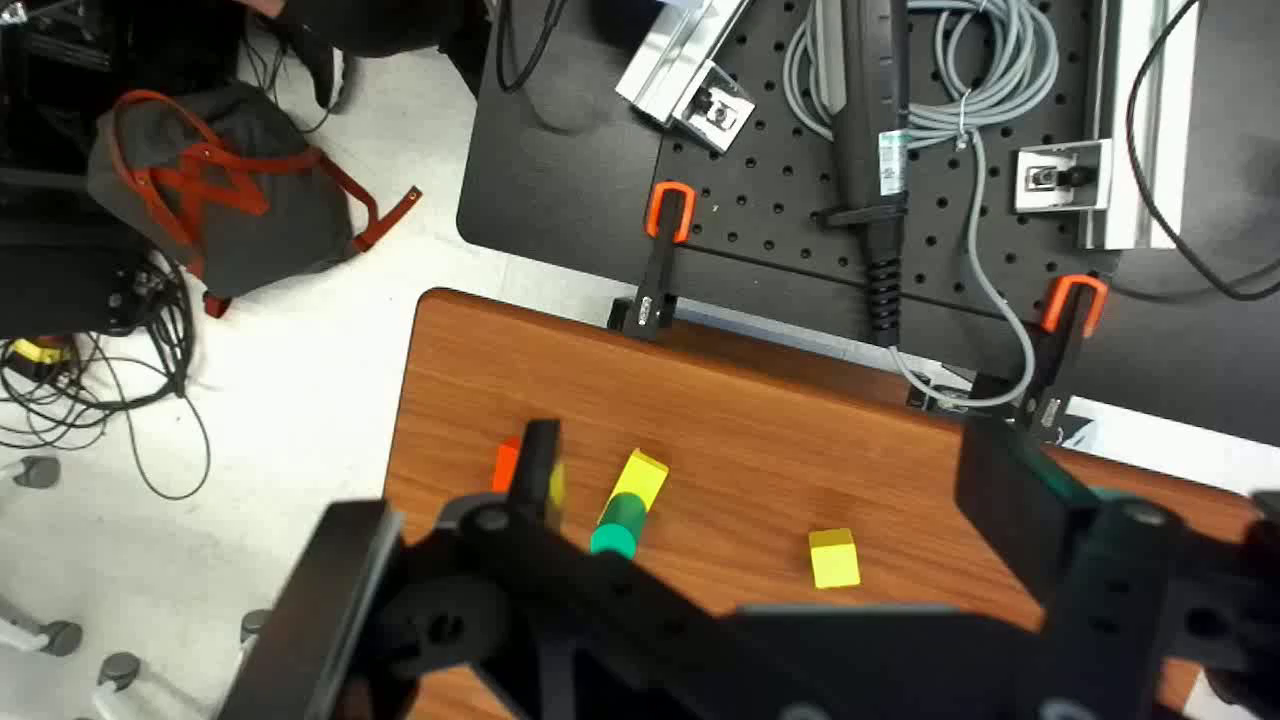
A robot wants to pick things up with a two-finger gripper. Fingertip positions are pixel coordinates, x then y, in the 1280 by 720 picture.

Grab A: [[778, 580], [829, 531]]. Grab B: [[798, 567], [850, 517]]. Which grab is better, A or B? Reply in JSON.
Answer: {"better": "B", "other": "finger_hits_object"}

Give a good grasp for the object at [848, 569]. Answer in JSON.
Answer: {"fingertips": [[796, 554], [868, 548]]}

